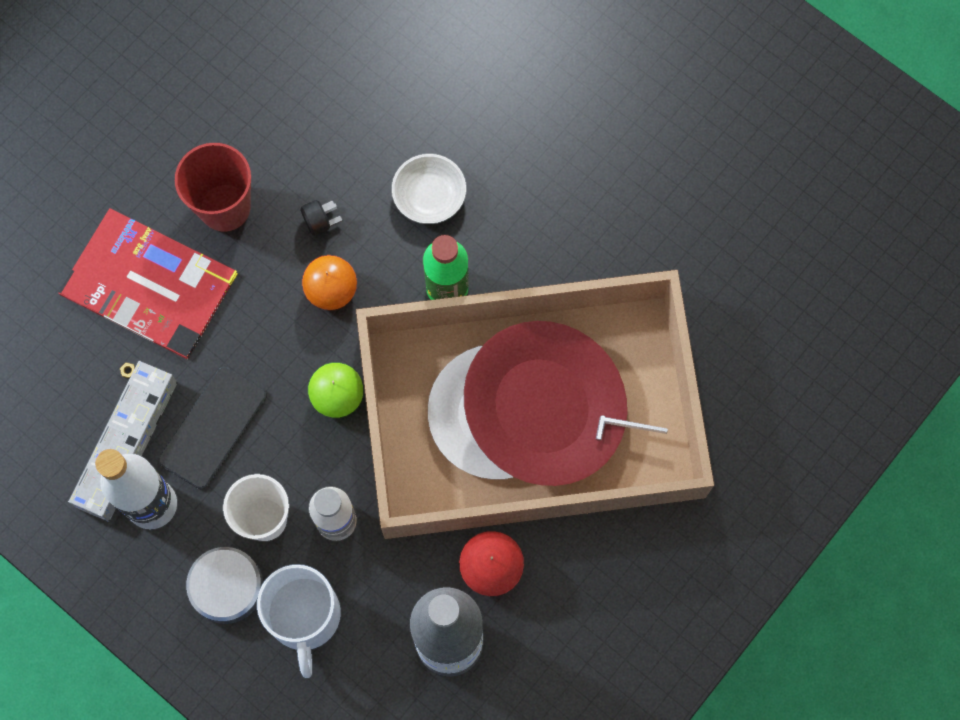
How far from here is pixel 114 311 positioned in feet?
6.669

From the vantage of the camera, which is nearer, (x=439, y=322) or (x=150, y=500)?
(x=150, y=500)

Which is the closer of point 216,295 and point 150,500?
point 150,500

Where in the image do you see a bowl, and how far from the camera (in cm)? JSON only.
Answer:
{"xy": [428, 188], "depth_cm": 208.1}

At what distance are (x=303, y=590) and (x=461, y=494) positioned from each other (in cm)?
21.5

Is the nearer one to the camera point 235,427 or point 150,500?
point 150,500

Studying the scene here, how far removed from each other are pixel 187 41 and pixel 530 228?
0.503 metres

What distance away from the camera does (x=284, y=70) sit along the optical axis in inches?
83.80

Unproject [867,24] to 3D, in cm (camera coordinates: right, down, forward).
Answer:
(69.2, -59.9, 300.2)

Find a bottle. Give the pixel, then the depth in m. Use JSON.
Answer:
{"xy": [136, 489], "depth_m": 1.819}

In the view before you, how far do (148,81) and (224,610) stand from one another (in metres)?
0.684

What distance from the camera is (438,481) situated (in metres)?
1.982

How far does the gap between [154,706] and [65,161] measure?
99.3 cm

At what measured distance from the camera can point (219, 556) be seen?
1.926 metres

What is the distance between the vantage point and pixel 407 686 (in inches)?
75.62

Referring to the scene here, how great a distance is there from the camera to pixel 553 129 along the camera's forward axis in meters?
2.106

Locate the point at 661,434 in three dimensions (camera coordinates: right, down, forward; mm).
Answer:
(216, 89, 1997)

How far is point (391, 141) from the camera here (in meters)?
2.102

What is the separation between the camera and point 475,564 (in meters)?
1.894
